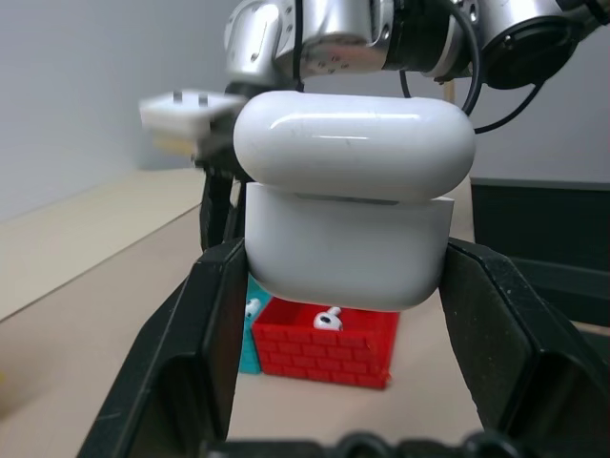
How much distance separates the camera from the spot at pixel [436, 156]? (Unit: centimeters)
About 7.2 cm.
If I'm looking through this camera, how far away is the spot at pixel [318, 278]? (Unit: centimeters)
About 9.1 cm.
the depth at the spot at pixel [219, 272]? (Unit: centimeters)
About 7.8 cm.
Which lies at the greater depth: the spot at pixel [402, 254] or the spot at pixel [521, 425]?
The spot at pixel [402, 254].
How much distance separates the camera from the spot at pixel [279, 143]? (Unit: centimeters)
About 7.5 cm.
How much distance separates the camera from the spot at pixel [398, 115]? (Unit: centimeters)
About 7.3 cm.
